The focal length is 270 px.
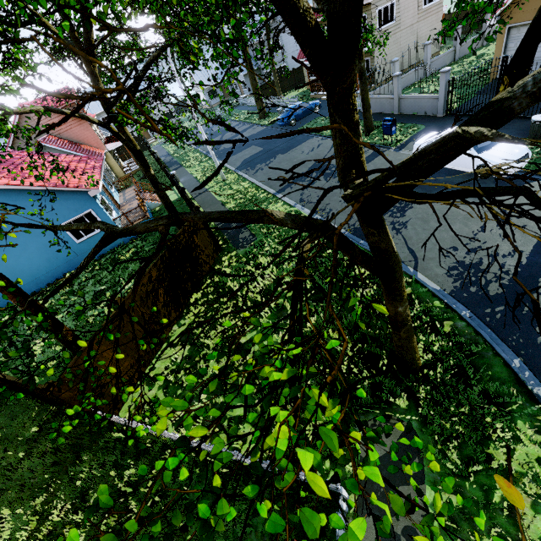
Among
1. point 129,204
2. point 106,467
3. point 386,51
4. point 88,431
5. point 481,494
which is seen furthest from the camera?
point 386,51

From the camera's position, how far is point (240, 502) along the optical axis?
591 centimetres

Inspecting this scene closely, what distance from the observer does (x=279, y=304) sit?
382 inches

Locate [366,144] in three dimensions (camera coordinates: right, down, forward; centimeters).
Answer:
(65, -86, 185)

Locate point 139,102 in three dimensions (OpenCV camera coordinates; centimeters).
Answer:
(-498, -640, 1032)

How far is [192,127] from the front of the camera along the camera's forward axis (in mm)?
43250

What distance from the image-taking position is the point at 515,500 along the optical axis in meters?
1.56

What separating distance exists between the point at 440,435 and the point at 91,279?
17730mm

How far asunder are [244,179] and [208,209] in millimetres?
4046

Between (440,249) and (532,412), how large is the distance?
6.21 m

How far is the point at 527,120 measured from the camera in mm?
13289

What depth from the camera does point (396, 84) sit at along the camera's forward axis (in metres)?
18.1

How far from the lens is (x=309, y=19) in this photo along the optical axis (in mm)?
2588

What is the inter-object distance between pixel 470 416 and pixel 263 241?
9.79 meters

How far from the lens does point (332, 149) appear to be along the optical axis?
743 inches

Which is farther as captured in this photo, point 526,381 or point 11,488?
point 11,488

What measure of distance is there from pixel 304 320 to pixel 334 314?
6.70 meters

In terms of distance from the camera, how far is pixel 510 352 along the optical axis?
21.5 feet

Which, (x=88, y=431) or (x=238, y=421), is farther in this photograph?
(x=88, y=431)

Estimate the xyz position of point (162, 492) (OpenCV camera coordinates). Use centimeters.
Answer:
(-262, 540, 658)

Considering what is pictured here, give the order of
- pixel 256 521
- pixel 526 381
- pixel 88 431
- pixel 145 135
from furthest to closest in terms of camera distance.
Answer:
pixel 145 135 > pixel 88 431 > pixel 526 381 > pixel 256 521

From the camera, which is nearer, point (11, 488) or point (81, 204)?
point (11, 488)

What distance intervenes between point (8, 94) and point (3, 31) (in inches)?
358
